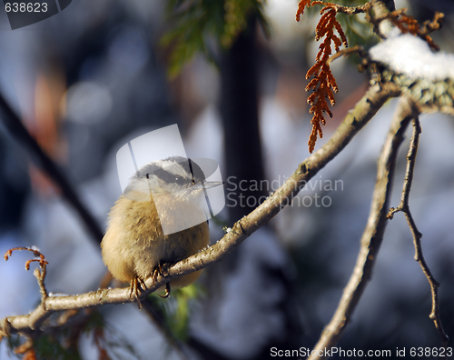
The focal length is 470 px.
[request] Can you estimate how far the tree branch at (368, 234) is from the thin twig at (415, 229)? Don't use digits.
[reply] three centimetres
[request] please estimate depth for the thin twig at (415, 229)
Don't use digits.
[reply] twenty-six centimetres
